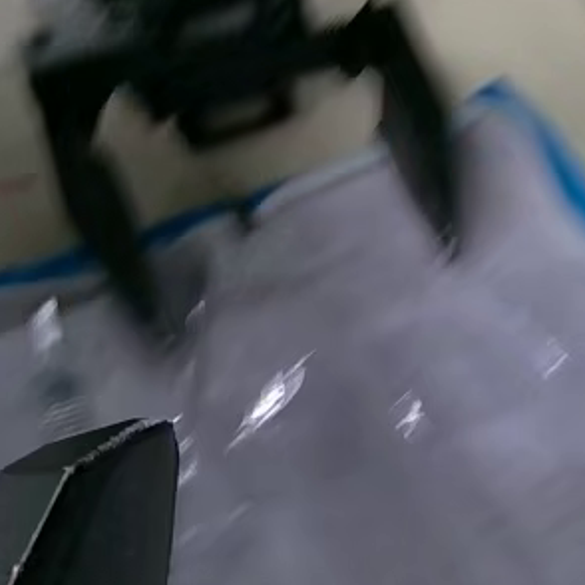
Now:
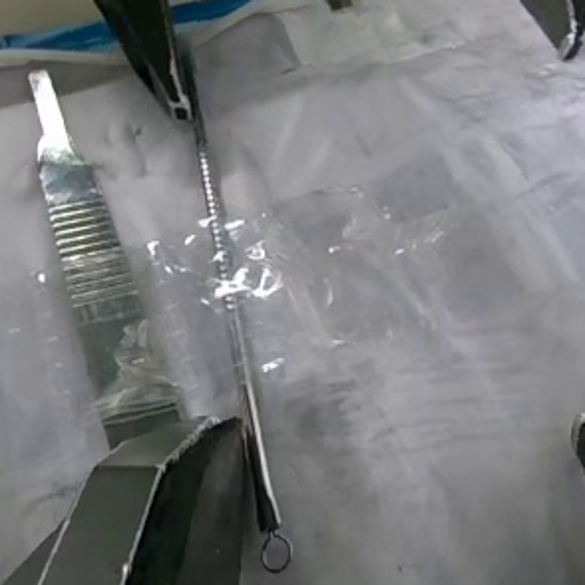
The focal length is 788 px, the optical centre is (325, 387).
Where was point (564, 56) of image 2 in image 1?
[424, 260]
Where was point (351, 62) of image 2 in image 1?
[263, 275]
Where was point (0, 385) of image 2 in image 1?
hidden
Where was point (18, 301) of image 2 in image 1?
hidden
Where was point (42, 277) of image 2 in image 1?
hidden
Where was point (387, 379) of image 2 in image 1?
[280, 538]
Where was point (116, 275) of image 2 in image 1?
hidden
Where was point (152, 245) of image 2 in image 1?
hidden
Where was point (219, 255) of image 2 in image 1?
hidden
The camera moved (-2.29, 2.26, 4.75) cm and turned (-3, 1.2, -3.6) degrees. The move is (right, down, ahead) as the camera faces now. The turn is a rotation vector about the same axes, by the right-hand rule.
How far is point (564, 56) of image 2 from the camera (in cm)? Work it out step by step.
Same point in image 1: (424, 260)
Lens distortion: small
Corrected for the turn = (424, 260) rotated by (3, -1.2, 3.6) degrees = (417, 224)
Disparity in y = 224 - 56 = 168 px
Pixels from centre = 224 - 387 = -163 px
Depth = (focal length * move down - pixels from centre * move ahead) / disparity = (788 * 2.26 - (-163) * 4.75) / 168 = (1780.88 - (-774.25)) / 168 = 2555.13 / 168 = 15.2 cm
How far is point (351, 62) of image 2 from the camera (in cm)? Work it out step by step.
Same point in image 1: (263, 275)
Lens distortion: small
Corrected for the turn = (263, 275) rotated by (3, -1.2, 3.6) degrees = (254, 228)
Disparity in y = 228 - 62 = 166 px
Pixels from centre = 228 - 387 = -159 px
Depth = (focal length * move down - pixels from centre * move ahead) / disparity = (788 * 2.26 - (-159) * 4.75) / 166 = (1780.88 - (-755.25)) / 166 = 2536.13 / 166 = 15.3 cm
